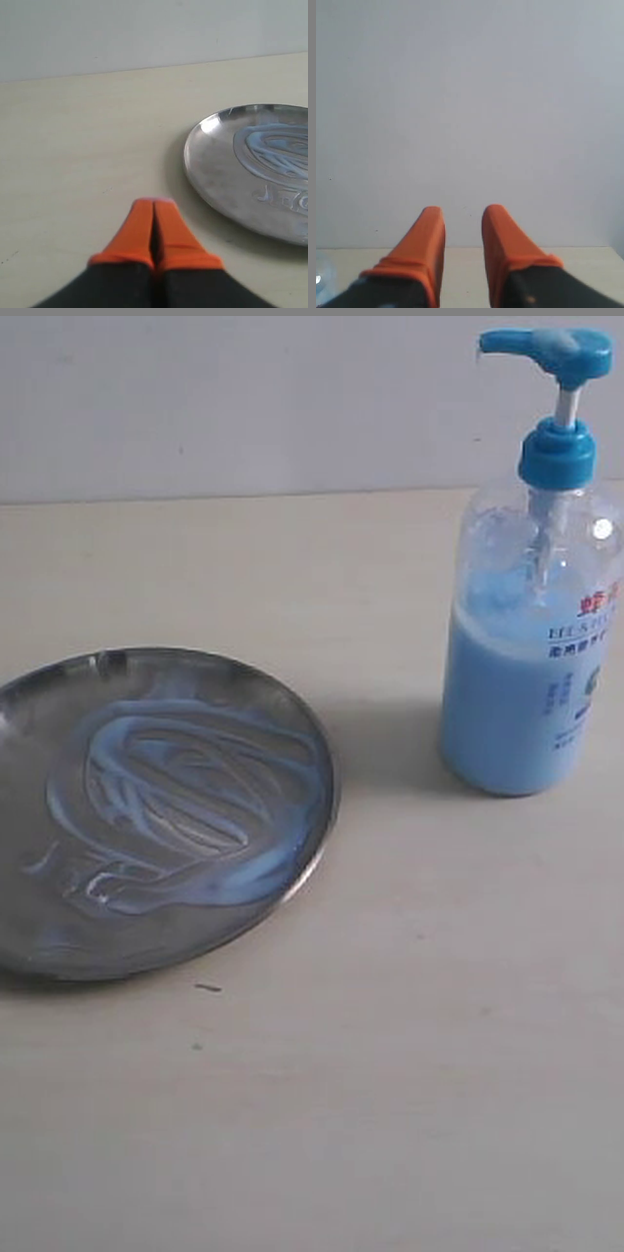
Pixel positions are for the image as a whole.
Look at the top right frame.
Relative to the camera, the plain wall at <480, 97> sits at a depth of 62 centimeters.
Relative to the camera, the spot at pixel <448, 223> sits at a depth of 70 centimeters.
Relative to the camera, the spot at pixel <600, 233> sits at a depth of 73 centimeters.
Relative to the camera, the spot at pixel <551, 40> sits at a depth of 60 centimeters.
